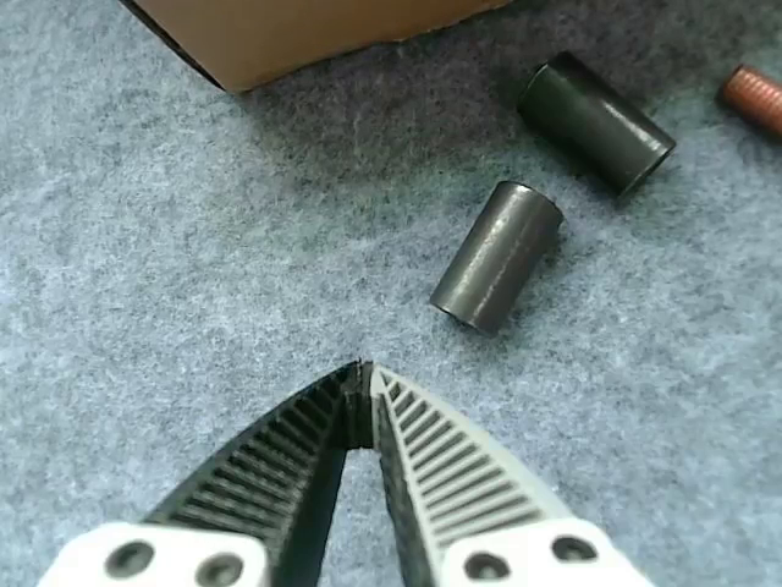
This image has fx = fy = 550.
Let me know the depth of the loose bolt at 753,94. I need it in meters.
0.121 meters

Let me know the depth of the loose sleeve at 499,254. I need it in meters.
0.122 meters

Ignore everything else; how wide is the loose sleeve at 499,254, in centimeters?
1.6 centimeters

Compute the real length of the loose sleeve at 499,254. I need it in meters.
0.033 meters

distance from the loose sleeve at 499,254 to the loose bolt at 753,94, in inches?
2.6 inches

